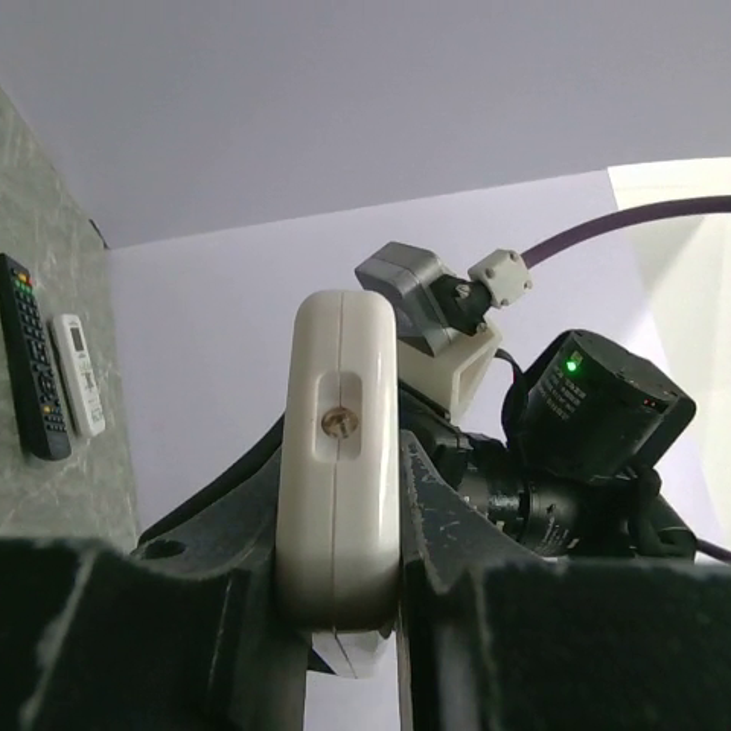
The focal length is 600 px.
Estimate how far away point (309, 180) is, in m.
0.92
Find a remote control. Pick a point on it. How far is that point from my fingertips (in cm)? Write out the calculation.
Where the fingertips would meet: at (359, 440), depth ≈ 14.9 cm
Remote control: at (38, 410), depth ≈ 50.0 cm
Forward = object depth − fingertip depth = 50.0 − 14.9 = 35.1 cm
Right of the fingertips ≈ -28.5 cm
Down from the fingertips ≈ 1.7 cm
Straight-line distance = √(forward² + right² + down²) = √(35.1² + (-28.5)² + 1.7²) = 45.2 cm
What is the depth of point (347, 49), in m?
0.70
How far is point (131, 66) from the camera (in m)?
0.66
